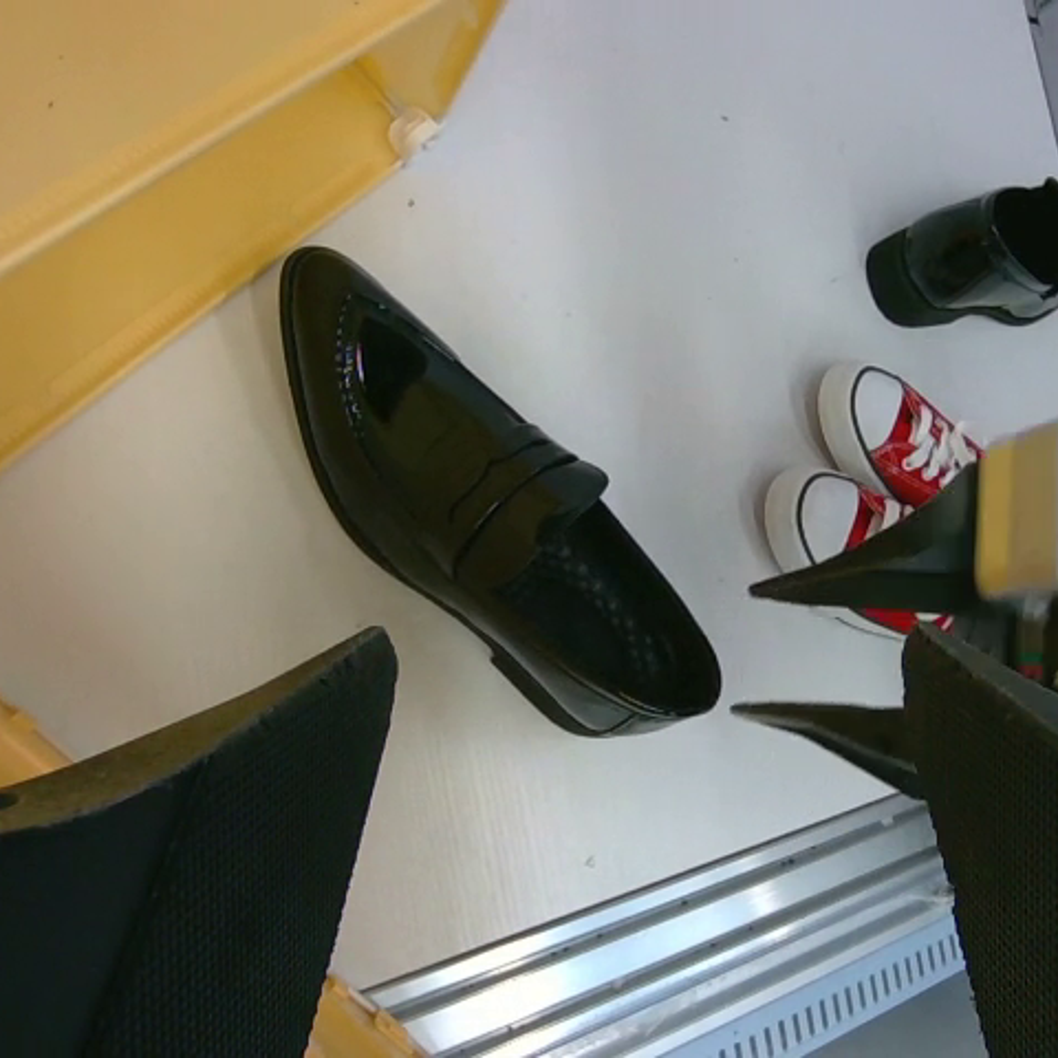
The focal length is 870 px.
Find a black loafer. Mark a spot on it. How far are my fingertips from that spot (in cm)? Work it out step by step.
Where the fingertips would meet: pixel (639, 640), depth ≈ 14.9 cm
Black loafer: pixel (457, 497), depth ≈ 41.3 cm
Ahead = object depth - fingertip depth = 41.3 - 14.9 = 26.4 cm
Right of the fingertips ≈ -9.0 cm
Down from the fingertips ≈ -3.6 cm
Distance = sqrt(ahead^2 + right^2 + down^2) = sqrt(26.4^2 + (-9.0)^2 + (-3.6)^2) = 28.1 cm
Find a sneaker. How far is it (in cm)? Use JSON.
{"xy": [893, 441], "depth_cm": 59.5}
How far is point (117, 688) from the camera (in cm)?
38.8
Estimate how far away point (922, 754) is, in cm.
13.5
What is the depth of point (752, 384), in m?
0.597
